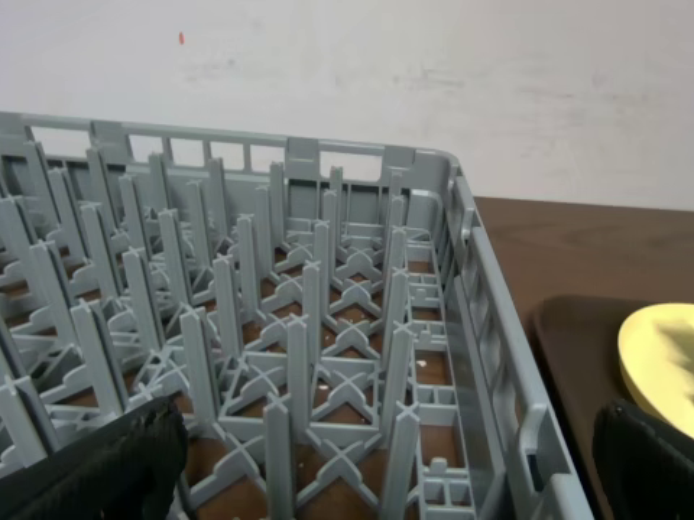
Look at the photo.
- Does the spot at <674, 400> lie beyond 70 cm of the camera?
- No.
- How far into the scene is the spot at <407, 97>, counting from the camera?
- About 55.8 cm.
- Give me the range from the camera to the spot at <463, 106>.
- About 56.0 cm.
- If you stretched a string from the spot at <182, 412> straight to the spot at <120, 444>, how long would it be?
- About 23.3 cm.
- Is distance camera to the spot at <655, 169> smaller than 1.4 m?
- Yes.
